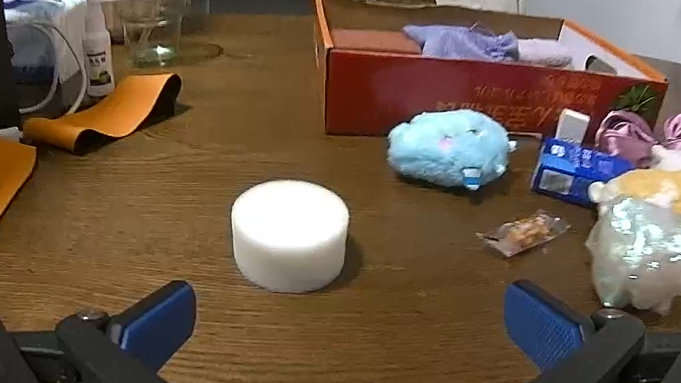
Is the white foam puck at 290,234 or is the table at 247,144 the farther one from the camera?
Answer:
The table
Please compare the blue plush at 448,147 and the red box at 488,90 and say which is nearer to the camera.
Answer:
The blue plush
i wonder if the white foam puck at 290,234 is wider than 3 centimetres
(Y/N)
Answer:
Y
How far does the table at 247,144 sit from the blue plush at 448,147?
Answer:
15.0 centimetres
